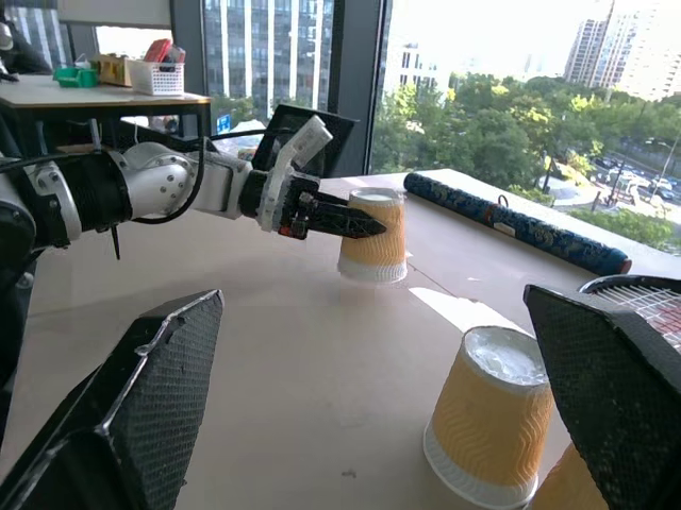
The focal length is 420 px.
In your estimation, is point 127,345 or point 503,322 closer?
point 127,345

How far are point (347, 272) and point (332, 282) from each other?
0.081 ft

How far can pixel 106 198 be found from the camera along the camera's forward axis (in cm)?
34.1

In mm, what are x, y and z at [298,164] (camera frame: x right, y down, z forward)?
(-35, -90, 421)

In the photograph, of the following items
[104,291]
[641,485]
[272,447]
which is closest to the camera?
[641,485]

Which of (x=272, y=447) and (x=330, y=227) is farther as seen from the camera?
(x=330, y=227)

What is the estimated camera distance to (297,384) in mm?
322

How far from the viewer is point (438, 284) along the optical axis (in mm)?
475

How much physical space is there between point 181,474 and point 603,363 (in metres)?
0.078

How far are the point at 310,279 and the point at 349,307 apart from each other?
2.49 inches

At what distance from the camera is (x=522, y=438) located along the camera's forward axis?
228 mm

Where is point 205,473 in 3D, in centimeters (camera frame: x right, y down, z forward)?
(-7.6, 13.0, 24.9)

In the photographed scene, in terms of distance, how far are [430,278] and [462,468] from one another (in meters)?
0.261

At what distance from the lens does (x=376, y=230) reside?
1.370ft

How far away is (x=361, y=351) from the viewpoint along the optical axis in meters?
0.362

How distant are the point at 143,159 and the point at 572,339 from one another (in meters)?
0.367

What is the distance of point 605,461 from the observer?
72 millimetres

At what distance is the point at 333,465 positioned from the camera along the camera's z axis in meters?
0.260

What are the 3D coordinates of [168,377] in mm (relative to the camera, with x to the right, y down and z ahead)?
(-29, 22, 74)

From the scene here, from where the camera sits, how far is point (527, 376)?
226 mm

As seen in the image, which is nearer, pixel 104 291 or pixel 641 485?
pixel 641 485

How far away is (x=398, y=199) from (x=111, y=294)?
0.969ft

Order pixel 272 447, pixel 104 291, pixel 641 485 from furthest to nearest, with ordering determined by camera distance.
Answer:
pixel 104 291, pixel 272 447, pixel 641 485
